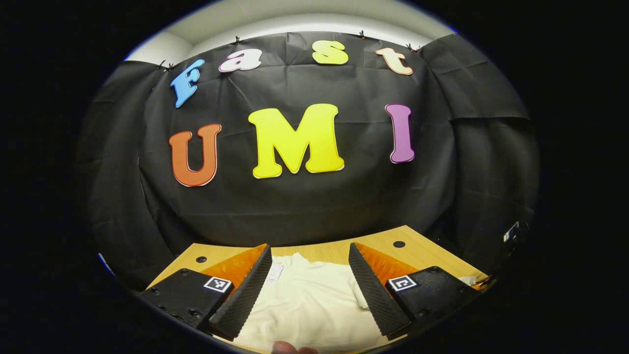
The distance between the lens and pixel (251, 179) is 581 millimetres.
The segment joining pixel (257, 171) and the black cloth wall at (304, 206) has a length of 241 millimetres.
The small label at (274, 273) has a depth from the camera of 404 millimetres.
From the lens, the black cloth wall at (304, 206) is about 614 millimetres away.
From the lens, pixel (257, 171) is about 576 millimetres away.
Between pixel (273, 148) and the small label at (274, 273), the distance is 497 millimetres.
